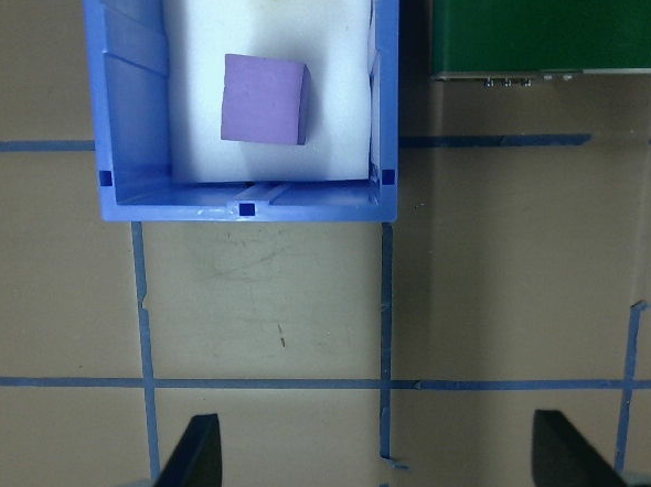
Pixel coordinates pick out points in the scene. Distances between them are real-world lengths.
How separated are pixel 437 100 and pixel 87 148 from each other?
1.082ft

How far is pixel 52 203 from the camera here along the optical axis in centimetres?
50.0

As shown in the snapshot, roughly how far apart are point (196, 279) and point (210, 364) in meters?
0.090

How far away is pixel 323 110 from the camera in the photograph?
43.7cm

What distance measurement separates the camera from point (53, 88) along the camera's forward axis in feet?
1.568

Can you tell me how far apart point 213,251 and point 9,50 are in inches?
10.33

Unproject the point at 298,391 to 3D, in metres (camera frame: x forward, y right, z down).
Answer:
(0.524, -0.028, 0.152)

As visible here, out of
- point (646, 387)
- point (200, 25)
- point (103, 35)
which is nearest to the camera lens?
point (103, 35)

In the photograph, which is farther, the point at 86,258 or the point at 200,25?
the point at 86,258

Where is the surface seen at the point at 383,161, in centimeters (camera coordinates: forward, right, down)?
(33.9, 3.9, -5.5)

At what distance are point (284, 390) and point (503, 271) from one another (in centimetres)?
25.0

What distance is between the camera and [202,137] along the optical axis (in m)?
0.443

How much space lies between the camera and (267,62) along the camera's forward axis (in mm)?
378

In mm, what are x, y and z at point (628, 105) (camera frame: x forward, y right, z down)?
(449, 270, -124)

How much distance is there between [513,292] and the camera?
0.490 m

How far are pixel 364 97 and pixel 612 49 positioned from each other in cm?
19.2

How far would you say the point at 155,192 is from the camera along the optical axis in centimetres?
41.4

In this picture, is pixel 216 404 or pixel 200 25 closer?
pixel 200 25

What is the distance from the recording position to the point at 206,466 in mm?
127

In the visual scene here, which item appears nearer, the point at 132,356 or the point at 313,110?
the point at 313,110

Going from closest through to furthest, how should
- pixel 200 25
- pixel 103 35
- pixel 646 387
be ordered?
1. pixel 103 35
2. pixel 200 25
3. pixel 646 387

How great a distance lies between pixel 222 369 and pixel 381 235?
0.213 meters

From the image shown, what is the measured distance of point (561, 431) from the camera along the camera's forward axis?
0.412ft
